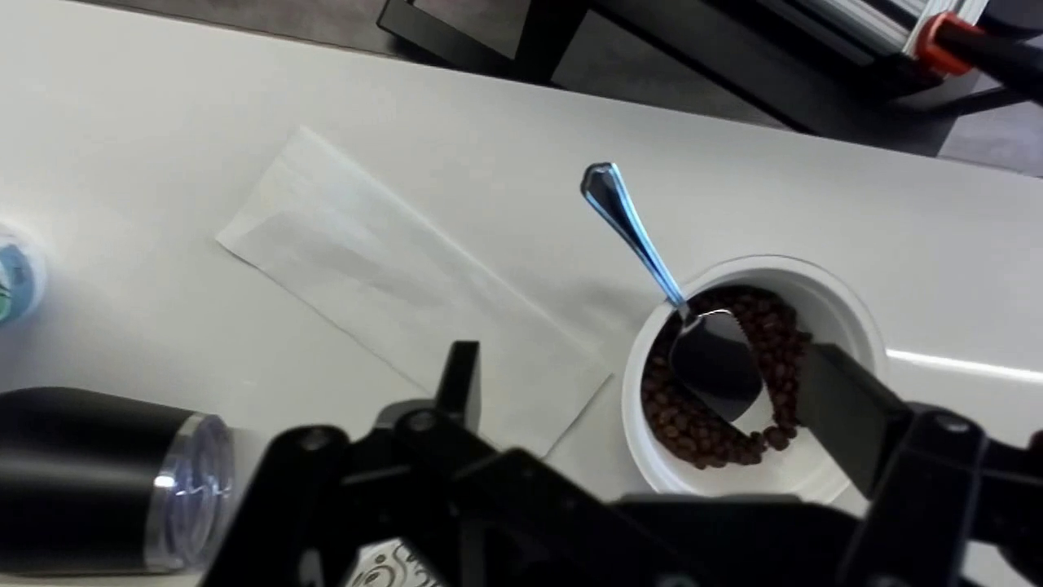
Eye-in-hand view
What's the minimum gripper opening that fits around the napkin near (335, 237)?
about 82 mm
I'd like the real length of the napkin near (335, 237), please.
about 236 mm
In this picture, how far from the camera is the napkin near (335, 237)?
about 353 mm
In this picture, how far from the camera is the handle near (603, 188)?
about 272 mm
